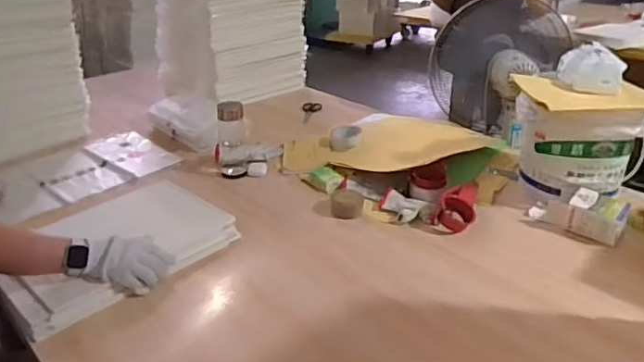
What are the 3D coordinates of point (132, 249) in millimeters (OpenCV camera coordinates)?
(-340, 121, 958)

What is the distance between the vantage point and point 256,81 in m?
1.761

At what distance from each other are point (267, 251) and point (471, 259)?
0.392 meters

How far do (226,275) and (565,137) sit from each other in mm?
753

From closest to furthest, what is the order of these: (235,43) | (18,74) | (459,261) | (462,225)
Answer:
1. (459,261)
2. (462,225)
3. (18,74)
4. (235,43)

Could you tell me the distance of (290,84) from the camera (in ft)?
6.091

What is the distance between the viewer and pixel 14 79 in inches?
50.39

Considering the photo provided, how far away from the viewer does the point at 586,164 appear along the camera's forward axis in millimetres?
1131

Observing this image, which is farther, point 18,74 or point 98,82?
point 98,82

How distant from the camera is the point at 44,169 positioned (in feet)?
4.496

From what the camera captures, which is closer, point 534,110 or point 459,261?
point 459,261

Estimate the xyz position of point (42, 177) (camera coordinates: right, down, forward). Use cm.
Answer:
(-73.1, -1.1, 136.6)

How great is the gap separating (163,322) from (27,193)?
67.0cm

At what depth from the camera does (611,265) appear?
3.242 feet

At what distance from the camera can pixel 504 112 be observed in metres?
1.524

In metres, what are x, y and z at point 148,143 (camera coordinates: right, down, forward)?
(-0.486, -0.108, 1.463)

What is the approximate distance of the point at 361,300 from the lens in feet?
3.043

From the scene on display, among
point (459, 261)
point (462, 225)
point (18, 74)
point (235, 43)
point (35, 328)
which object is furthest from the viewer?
point (235, 43)

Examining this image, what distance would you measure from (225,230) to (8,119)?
0.662 metres

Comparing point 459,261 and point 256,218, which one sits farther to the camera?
point 256,218

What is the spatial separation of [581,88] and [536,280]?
443mm

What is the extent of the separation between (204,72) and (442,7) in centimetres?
139.8

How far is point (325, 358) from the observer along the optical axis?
0.813 meters
